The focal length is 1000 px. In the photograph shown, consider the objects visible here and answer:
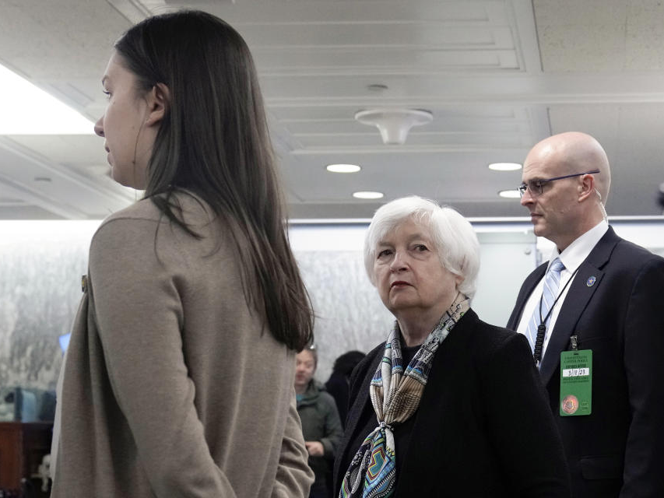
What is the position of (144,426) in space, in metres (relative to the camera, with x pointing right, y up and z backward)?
(-0.20, -0.19, -1.09)

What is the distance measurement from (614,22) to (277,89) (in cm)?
204

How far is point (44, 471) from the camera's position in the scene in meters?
7.64

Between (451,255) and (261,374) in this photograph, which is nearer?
(261,374)

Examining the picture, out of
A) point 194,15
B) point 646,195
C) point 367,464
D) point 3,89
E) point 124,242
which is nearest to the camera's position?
point 124,242

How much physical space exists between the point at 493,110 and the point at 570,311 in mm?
3962

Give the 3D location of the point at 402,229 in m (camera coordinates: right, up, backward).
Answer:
(0.17, 0.05, -2.36)

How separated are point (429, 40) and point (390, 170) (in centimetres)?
313

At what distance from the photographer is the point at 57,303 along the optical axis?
11.2 meters

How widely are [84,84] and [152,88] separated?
4572 mm

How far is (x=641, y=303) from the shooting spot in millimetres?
2424

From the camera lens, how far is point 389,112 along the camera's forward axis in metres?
6.29

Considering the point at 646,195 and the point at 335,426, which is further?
the point at 646,195

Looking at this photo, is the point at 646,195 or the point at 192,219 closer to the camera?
the point at 192,219

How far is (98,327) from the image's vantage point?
1120 millimetres

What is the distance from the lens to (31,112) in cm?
654

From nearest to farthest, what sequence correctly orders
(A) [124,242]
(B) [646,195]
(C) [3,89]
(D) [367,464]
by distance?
(A) [124,242] → (D) [367,464] → (C) [3,89] → (B) [646,195]

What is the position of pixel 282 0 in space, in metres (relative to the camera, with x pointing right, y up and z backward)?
(-0.21, 1.08, -4.36)

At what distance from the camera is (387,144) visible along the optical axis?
283 inches

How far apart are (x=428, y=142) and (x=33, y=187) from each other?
367 centimetres

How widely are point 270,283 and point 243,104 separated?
0.81 ft

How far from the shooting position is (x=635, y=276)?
246cm

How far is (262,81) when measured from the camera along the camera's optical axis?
5.64 meters
